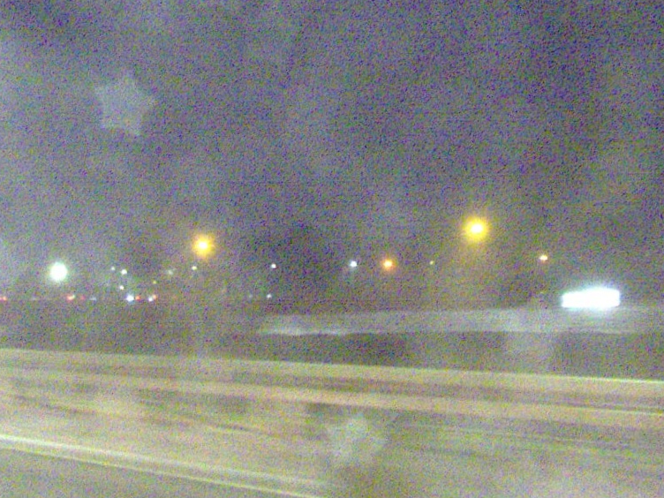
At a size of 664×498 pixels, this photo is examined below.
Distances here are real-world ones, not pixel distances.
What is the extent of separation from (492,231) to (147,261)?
10398 millimetres

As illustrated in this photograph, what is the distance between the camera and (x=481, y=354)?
1111 centimetres

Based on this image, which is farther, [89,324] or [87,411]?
[89,324]

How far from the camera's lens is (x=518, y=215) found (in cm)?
1293

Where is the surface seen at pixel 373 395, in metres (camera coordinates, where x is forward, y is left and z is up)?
(6.62, -0.30, -1.06)

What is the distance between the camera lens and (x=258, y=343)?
1375cm

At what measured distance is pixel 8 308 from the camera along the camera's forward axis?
16310 millimetres

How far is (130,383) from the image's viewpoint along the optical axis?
7947 mm

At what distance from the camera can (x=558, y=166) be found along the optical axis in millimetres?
13729

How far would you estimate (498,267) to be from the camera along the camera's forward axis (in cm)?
1380

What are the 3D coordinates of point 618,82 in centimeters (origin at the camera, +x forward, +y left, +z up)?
(1346, -414, 234)

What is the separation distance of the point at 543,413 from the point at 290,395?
2.02 m

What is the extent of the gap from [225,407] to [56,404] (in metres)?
2.07

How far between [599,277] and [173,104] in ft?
36.1

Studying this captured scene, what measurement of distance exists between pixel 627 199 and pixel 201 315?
672 centimetres

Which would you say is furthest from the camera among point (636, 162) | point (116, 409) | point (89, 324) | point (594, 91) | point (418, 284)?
point (89, 324)

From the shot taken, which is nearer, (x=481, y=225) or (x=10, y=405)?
(x=10, y=405)

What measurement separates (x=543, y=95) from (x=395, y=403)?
831 cm

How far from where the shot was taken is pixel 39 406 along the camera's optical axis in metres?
10.1

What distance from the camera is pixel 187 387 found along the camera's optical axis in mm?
7593

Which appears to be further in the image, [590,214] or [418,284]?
[590,214]

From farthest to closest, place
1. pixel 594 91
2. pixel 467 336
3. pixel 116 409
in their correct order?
pixel 594 91
pixel 467 336
pixel 116 409

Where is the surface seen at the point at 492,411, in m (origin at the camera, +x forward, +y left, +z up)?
(6.10, -1.07, -1.08)
